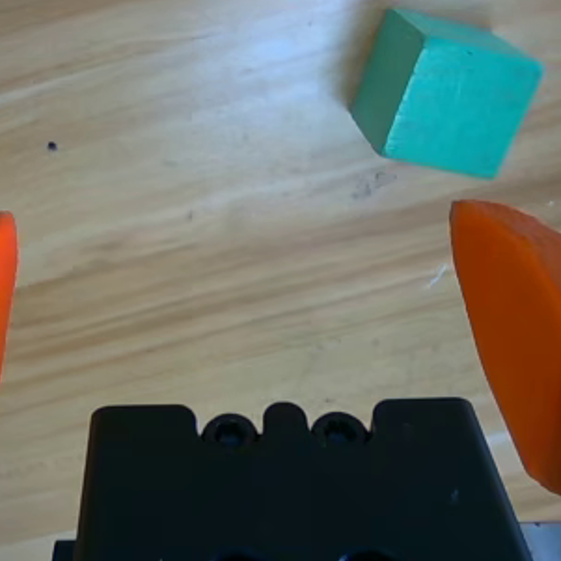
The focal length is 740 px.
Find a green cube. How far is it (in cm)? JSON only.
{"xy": [446, 90], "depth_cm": 22.3}
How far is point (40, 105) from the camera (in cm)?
26.2
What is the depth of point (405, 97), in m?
0.224
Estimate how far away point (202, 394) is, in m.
0.323
